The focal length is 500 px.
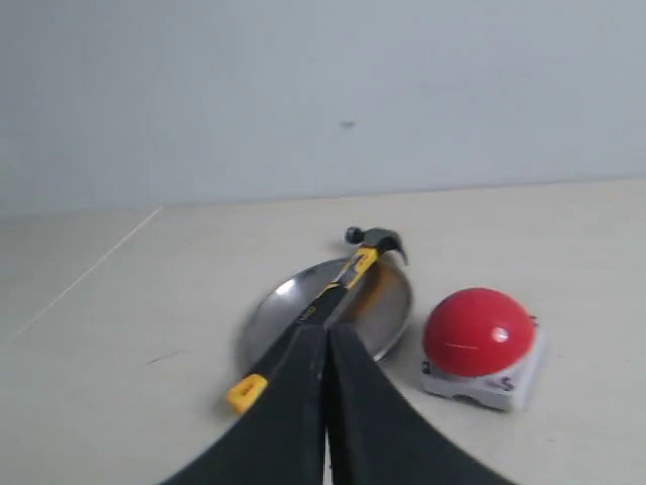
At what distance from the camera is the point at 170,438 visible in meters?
0.520

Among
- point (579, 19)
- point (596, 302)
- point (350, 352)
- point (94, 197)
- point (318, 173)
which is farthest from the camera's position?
point (94, 197)

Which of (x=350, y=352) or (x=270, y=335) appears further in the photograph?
(x=270, y=335)

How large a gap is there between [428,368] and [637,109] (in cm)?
36.8

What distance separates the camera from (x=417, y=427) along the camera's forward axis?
7.5 centimetres

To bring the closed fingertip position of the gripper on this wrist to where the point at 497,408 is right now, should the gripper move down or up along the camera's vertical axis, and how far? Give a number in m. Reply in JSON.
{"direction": "down", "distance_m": 0.117}

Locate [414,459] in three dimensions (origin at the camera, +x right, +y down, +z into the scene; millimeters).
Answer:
(12, 31, 66)

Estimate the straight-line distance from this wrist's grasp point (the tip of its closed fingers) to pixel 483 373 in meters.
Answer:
0.311

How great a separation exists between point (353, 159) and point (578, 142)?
1.012 ft

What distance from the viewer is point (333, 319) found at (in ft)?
1.882

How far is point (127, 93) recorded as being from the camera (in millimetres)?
926

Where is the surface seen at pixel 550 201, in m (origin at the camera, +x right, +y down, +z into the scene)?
(0.278, -0.025, 0.610)

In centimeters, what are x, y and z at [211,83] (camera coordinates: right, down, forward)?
(-17.9, -22.6, 81.2)

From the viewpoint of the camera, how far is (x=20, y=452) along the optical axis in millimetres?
588

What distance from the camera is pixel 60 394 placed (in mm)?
652

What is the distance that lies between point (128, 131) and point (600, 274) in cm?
85.8

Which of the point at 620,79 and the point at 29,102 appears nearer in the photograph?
the point at 620,79

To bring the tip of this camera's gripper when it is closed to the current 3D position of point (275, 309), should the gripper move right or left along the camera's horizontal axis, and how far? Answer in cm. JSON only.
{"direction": "left", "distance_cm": 6.0}

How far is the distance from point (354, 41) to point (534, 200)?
0.305 metres

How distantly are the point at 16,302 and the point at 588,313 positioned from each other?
0.950 metres

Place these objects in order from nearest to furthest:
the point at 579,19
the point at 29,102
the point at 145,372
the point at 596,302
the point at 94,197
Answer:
the point at 596,302 → the point at 579,19 → the point at 145,372 → the point at 29,102 → the point at 94,197

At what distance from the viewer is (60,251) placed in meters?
1.077

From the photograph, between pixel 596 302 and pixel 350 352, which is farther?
pixel 596 302

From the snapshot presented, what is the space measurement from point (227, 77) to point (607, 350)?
2.071 feet

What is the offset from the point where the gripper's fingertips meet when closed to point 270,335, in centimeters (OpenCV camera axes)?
(-6.2, 10.0, 46.6)

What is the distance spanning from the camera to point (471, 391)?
404 mm

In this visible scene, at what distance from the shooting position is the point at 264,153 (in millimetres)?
851
